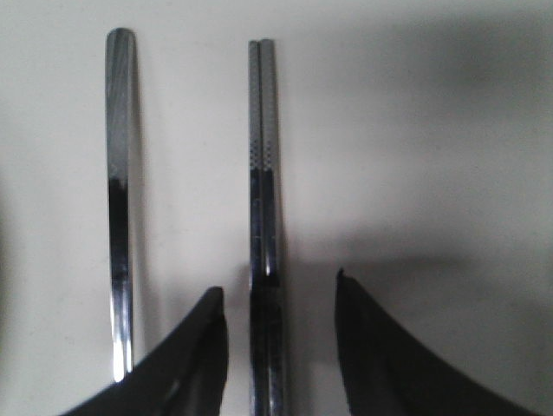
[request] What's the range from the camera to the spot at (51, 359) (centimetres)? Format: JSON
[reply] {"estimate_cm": 14.6}
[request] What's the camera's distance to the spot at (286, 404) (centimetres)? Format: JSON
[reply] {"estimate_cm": 13.2}
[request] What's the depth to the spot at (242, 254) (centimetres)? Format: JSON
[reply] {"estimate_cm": 13.5}
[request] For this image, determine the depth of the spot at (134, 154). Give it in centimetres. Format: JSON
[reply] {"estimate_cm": 14.2}
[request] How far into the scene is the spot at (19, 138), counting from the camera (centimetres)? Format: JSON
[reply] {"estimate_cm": 14.9}
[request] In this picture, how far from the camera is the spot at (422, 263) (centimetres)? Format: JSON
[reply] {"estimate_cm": 12.5}
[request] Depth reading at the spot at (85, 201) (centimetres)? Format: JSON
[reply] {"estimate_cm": 14.4}
